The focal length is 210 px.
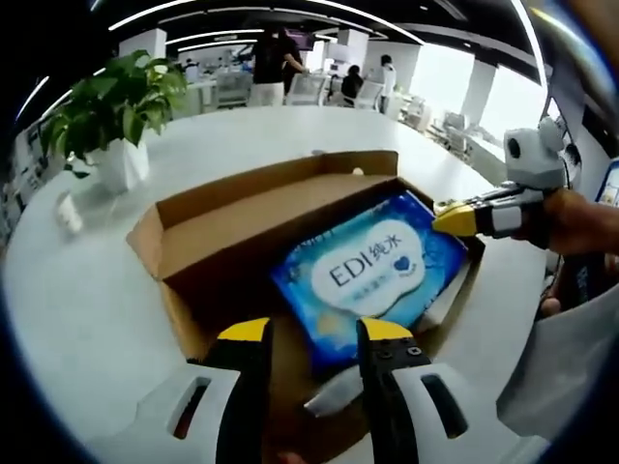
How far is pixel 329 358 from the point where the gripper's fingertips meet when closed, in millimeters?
49

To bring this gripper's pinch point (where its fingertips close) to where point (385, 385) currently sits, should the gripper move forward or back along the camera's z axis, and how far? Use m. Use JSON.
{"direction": "back", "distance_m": 0.070}

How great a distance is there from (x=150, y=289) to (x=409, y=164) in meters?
0.637

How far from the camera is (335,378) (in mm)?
138

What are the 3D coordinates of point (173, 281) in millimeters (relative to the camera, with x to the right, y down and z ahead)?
(-105, 37, 120)

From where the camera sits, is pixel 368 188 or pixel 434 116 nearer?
pixel 368 188

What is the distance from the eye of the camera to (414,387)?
47 millimetres

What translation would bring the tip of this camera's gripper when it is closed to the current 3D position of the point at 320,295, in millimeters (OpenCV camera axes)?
(6, 1, 35)

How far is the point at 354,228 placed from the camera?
19.3 cm

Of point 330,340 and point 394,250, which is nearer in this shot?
point 330,340

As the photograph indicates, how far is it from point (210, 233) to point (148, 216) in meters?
0.080

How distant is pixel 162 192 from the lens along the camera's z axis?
310 mm

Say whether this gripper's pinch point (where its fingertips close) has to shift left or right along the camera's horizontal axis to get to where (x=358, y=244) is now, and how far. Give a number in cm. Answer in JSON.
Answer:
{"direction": "right", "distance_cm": 4.0}

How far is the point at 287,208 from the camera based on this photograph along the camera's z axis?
20.4cm

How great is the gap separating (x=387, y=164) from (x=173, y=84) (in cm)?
45.7

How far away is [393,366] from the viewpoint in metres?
0.063

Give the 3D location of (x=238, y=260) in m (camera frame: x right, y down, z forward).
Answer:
(-0.064, 0.024, 0.159)

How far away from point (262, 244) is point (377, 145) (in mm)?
558

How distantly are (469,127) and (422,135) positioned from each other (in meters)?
3.662

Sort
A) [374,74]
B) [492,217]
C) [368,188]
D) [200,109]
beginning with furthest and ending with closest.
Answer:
[374,74] → [200,109] → [368,188] → [492,217]

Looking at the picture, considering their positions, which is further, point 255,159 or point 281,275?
point 255,159

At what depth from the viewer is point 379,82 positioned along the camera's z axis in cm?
274.0

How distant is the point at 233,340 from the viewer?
0.259 ft

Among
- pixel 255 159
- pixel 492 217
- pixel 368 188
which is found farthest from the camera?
pixel 255 159

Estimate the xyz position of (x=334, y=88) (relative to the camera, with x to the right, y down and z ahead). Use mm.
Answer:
(316, -2581, 3044)

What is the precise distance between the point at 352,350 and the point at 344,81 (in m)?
3.472

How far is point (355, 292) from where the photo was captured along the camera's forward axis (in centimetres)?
15.7
